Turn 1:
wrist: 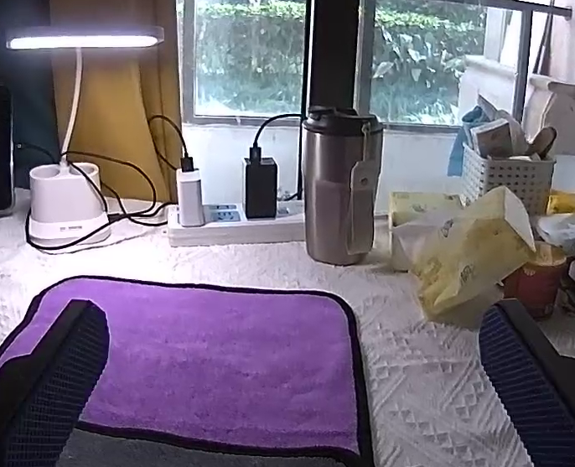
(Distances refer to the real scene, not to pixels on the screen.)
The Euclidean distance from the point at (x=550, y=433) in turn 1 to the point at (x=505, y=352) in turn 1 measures 25 millimeters.
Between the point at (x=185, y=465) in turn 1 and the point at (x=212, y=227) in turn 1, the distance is 345 millimeters.
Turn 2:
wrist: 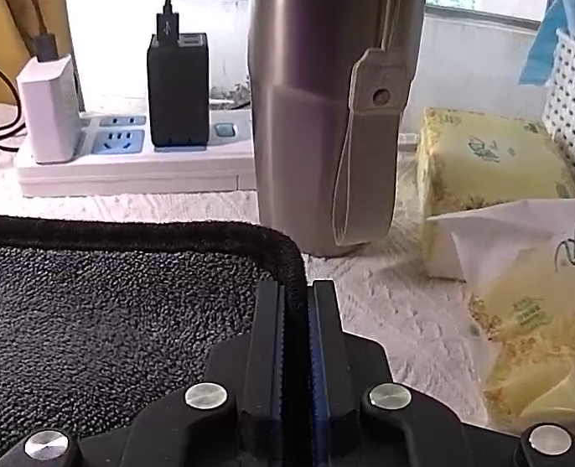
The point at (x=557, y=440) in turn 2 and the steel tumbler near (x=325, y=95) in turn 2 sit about 185 millimeters from each other.
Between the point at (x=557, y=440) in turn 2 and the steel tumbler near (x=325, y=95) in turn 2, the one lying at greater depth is the steel tumbler near (x=325, y=95) in turn 2.
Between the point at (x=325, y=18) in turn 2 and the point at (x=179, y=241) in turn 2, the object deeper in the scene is the point at (x=325, y=18) in turn 2.
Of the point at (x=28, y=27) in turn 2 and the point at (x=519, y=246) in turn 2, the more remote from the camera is the point at (x=28, y=27) in turn 2.
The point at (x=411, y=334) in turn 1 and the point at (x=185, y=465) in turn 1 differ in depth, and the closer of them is the point at (x=185, y=465) in turn 1.
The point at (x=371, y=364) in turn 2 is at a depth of 97 millimeters.
